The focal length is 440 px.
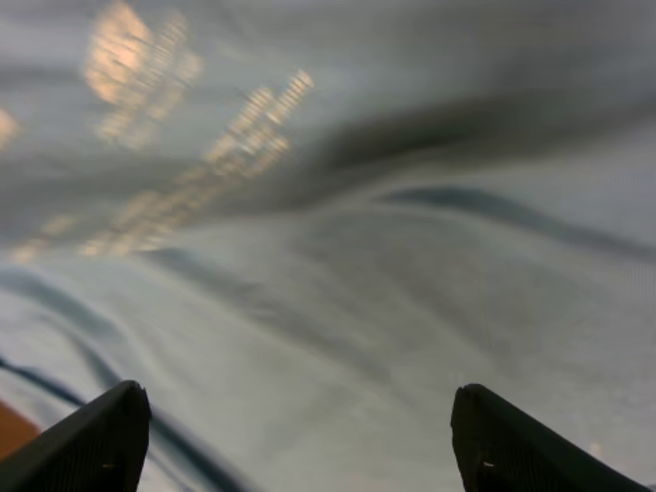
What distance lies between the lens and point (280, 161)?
173 millimetres

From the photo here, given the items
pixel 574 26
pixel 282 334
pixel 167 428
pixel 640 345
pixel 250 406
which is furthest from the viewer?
pixel 167 428

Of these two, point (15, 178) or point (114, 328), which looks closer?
point (15, 178)

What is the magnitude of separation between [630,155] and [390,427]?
149 millimetres

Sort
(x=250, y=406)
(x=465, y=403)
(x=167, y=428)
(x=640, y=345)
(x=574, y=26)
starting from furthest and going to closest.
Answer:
(x=167, y=428)
(x=250, y=406)
(x=640, y=345)
(x=574, y=26)
(x=465, y=403)

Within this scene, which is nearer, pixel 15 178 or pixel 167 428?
pixel 15 178

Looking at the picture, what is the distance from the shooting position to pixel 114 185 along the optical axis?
19.5cm

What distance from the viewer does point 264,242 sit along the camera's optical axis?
189 millimetres

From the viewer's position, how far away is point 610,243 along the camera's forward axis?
0.518ft

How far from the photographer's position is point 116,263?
21.3 centimetres

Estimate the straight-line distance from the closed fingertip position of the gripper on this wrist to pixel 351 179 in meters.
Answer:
0.10

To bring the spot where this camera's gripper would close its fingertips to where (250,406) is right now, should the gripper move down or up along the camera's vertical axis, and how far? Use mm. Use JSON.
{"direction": "down", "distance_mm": 49}

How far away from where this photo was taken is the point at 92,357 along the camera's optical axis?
245 mm

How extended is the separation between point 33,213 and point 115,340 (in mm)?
79

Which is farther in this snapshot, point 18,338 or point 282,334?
point 18,338

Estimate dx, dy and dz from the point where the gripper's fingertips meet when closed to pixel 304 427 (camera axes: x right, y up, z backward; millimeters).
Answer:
(-6, -58, -131)

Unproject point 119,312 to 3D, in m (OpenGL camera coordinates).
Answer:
(-0.110, -0.035, -0.226)

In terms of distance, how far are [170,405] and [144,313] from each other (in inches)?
2.35

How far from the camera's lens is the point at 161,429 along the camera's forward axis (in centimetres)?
25.5

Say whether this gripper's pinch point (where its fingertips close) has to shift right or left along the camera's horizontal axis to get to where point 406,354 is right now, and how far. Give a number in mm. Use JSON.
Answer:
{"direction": "right", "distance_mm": 40}

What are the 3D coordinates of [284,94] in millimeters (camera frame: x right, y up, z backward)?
(-16, 56, -162)

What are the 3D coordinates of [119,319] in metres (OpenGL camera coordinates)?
(-0.111, -0.039, -0.228)

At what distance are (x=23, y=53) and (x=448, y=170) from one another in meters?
0.18

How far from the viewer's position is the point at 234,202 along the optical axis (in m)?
0.18

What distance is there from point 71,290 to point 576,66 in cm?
24.4

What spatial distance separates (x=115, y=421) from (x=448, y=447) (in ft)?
0.57

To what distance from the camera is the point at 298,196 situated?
0.581 ft
